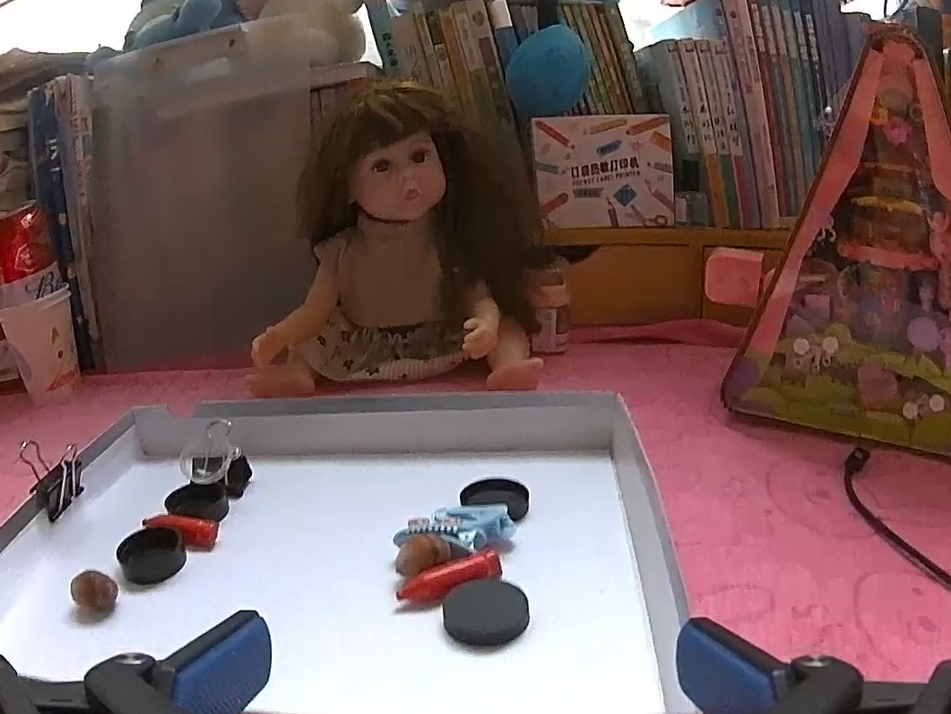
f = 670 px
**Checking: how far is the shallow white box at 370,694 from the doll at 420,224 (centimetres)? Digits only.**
34.5

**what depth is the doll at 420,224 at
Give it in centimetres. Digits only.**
46.1

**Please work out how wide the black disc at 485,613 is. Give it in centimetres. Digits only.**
3.3

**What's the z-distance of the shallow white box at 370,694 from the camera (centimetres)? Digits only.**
22.5

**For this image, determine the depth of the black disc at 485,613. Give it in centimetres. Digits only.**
24.9

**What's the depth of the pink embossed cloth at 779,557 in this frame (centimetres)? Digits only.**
27.9

